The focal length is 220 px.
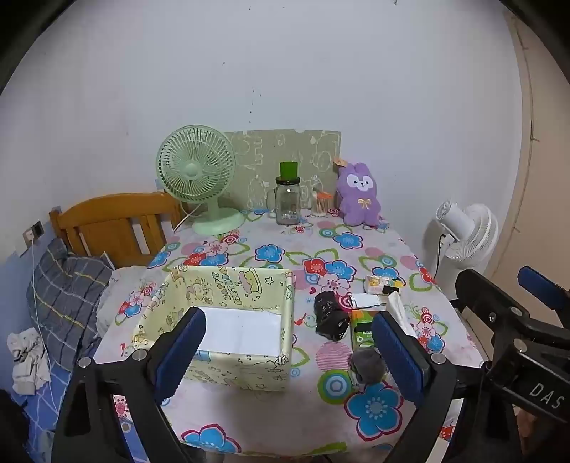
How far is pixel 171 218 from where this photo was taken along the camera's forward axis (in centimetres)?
75.4

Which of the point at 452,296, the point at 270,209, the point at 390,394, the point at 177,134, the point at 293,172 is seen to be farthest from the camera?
the point at 452,296

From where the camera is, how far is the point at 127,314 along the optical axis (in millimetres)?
351

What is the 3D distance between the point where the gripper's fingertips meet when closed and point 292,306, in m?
0.149

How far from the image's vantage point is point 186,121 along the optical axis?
60.5 cm

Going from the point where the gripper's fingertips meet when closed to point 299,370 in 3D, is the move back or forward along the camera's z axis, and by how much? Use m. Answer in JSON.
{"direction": "forward", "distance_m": 0.152}

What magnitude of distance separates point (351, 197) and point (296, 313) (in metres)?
0.433

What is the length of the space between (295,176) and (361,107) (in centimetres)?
35.4

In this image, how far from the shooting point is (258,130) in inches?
25.39

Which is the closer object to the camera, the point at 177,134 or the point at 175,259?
the point at 177,134

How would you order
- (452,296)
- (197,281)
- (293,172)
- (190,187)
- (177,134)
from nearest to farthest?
(197,281), (177,134), (190,187), (293,172), (452,296)

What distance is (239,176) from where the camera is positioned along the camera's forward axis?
72.8cm

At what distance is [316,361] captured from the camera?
0.969ft

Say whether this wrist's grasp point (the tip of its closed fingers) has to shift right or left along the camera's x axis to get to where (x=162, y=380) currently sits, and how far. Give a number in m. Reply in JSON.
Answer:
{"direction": "left", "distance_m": 0.046}

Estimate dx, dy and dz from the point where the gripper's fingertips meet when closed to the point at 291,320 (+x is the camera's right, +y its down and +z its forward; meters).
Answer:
(0.005, 0.052, 0.125)

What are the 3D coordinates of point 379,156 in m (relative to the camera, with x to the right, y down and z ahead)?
(0.335, -0.337, 0.693)

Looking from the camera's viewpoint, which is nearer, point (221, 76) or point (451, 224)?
point (221, 76)

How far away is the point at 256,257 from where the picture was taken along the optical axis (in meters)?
0.529

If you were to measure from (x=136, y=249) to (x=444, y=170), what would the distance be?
1403 millimetres

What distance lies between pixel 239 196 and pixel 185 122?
346 mm

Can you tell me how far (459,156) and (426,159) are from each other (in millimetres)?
202

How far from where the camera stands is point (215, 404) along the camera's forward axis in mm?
230

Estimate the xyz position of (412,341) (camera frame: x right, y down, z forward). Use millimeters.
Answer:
(53, 40, 77)

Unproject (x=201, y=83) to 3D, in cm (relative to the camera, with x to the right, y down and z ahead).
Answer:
(-28.7, -55.3, 53.4)

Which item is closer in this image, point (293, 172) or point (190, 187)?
point (190, 187)

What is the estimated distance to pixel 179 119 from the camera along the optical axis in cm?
59.7

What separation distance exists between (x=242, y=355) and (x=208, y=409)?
0.123 metres
